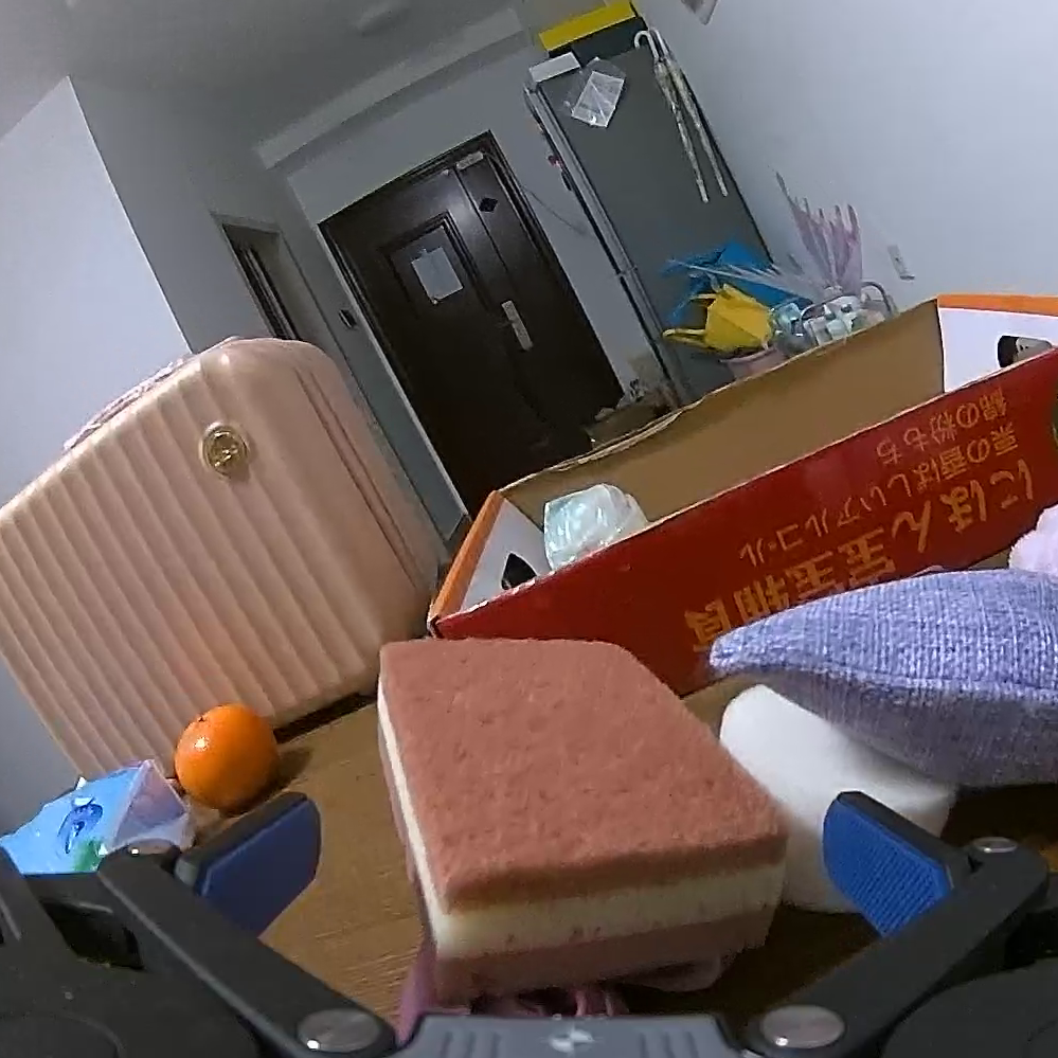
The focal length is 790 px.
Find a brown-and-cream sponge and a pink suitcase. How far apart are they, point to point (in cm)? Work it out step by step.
Brown-and-cream sponge: at (569, 798), depth ≈ 14.4 cm
Pink suitcase: at (187, 554), depth ≈ 43.7 cm
Difference in the image plane ≈ 24.1 cm
Depth difference = 43.7 - 14.4 = 29.3 cm
Straight-line distance = sqrt(difference in the image plane^2 + depth difference^2) = sqrt(24.1^2 + 29.3^2) = 37.9 cm
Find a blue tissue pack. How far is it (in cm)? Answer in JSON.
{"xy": [92, 819], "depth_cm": 33.3}
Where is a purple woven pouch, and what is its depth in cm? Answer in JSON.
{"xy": [982, 681], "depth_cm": 12.7}
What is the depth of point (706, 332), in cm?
256.1
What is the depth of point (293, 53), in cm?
293.2
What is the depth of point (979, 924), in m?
0.07
